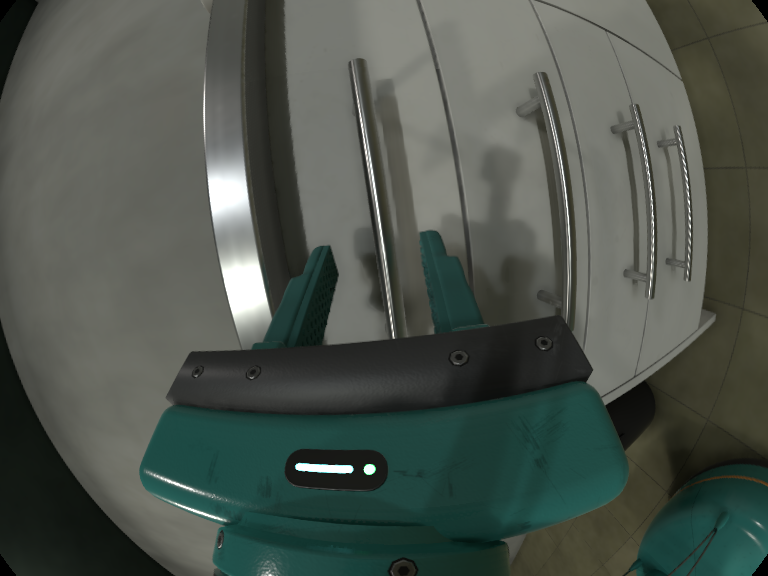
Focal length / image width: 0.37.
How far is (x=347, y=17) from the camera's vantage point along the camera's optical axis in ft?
0.500

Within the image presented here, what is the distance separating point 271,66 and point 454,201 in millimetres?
178

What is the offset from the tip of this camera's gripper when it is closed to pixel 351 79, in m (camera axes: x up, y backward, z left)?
(0.103, 0.019, 0.015)

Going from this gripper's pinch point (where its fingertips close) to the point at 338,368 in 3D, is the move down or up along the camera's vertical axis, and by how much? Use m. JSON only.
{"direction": "down", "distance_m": 0.037}

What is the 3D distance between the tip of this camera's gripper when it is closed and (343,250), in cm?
4.9

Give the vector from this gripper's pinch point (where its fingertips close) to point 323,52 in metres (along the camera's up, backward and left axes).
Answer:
(0.161, -0.007, 0.043)

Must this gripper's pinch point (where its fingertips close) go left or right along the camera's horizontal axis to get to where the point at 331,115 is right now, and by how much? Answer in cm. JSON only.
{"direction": "left", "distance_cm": 3.4}

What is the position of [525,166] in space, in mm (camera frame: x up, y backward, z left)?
(100, -197, -116)

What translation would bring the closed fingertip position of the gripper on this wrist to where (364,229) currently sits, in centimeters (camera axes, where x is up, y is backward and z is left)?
(2.2, -4.1, 1.0)

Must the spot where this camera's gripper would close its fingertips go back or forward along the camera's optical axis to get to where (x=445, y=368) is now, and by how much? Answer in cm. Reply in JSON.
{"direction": "back", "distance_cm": 9.4}

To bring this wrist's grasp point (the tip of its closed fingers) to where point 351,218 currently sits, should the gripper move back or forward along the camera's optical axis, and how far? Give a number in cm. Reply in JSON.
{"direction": "forward", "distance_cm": 3.8}

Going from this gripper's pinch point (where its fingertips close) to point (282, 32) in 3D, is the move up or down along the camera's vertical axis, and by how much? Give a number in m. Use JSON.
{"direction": "up", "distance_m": 0.186}

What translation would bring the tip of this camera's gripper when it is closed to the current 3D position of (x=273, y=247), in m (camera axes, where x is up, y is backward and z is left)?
(0.008, -0.023, 0.069)

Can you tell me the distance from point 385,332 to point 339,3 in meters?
0.282

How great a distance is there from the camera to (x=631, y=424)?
0.472 m

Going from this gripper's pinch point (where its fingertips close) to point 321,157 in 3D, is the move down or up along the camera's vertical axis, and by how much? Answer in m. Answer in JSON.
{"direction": "up", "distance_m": 0.072}

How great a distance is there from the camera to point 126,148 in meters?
0.534

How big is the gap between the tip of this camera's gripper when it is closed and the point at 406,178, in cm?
7.2

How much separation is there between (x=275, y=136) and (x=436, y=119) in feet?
0.387

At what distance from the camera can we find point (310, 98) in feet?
0.548
